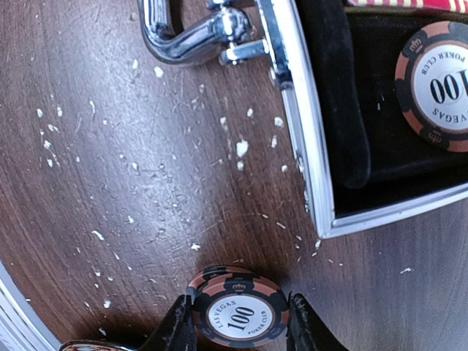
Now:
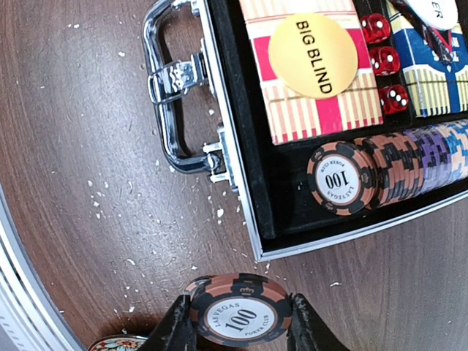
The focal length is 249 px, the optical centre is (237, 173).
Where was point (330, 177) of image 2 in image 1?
[438, 82]
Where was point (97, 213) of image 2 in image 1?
[49, 159]
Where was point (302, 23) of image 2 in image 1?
out of view
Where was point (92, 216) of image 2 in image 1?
[43, 164]
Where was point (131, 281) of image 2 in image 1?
[101, 265]
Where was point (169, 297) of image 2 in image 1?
[157, 292]
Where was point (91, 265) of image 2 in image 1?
[48, 239]
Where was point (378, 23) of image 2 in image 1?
out of view
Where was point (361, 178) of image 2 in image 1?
out of view
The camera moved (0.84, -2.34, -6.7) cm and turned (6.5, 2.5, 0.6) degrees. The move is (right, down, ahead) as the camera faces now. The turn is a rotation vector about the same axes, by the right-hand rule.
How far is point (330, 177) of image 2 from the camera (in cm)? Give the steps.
Match in image 1: (438, 82)
Lens distortion: too large to triangulate
Estimated depth ≈ 12.6 cm
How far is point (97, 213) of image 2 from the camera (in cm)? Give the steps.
Match in image 1: (49, 159)
Lens distortion: too large to triangulate
Estimated depth ≈ 15.3 cm
